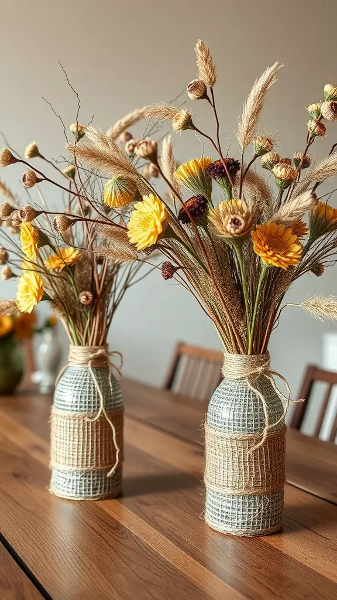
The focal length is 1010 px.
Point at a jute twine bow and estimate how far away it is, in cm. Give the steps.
Pixel: (96, 361)
Opposite edges: (85, 345), (115, 470)
Size in the image = sqrt((115 - 85)**2 + (470 - 345)**2) = 129 px
Actual size ~ 19.7 cm
Depth = focal length * actual size / size in the image = 1010 * 19.7 / 129 = 154.2 cm
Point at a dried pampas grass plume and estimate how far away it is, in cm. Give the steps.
Pixel: (255, 105)
Opposite edges: (240, 145), (276, 61)
Size in the image = sqrt((276 - 240)**2 + (145 - 61)**2) = 91 px
Actual size ~ 12.0 cm
Depth = focal length * actual size / size in the image = 1010 * 12.0 / 91 = 133.2 cm
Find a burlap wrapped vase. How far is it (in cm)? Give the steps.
Pixel: (246, 449)
Opposite edges: (242, 534), (247, 357)
Size in the image = sqrt((247 - 242)**2 + (534 - 357)**2) = 177 px
Actual size ~ 24.3 cm
Depth = focal length * actual size / size in the image = 1010 * 24.3 / 177 = 138.7 cm
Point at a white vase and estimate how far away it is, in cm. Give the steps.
Pixel: (47, 360)
Opposite edges: (44, 393), (51, 327)
Size in the image = sqrt((51 - 44)**2 + (393 - 327)**2) = 66 px
Actual size ~ 16.8 cm
Depth = focal length * actual size / size in the image = 1010 * 16.8 / 66 = 257.1 cm
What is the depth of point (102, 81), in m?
3.435
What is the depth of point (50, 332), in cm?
254.7
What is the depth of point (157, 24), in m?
3.523
